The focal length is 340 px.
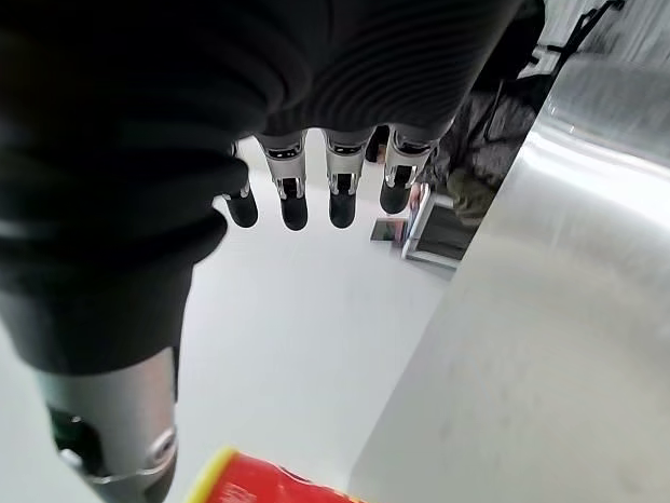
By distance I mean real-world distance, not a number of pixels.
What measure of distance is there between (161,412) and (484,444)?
35.0 cm

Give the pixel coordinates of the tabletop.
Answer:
[549, 349]

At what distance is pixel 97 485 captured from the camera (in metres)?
0.060

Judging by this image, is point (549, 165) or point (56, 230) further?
point (549, 165)

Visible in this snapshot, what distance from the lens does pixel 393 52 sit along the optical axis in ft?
0.201

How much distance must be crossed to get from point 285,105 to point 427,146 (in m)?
0.073

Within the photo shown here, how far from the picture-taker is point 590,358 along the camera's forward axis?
23.1 cm

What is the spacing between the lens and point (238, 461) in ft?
0.539

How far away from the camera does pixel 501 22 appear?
0.207 ft

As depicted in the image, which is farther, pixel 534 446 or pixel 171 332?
pixel 534 446

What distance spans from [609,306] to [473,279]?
292 millimetres

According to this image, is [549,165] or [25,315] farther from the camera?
[549,165]

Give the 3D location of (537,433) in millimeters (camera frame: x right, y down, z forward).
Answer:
(151, 136, 256)

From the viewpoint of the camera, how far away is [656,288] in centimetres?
19.9

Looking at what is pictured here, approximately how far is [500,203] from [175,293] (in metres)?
0.535

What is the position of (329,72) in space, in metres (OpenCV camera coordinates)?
(-0.001, -0.033, 0.065)

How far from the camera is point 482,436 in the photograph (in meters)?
0.331

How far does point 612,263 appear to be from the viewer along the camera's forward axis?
0.242m
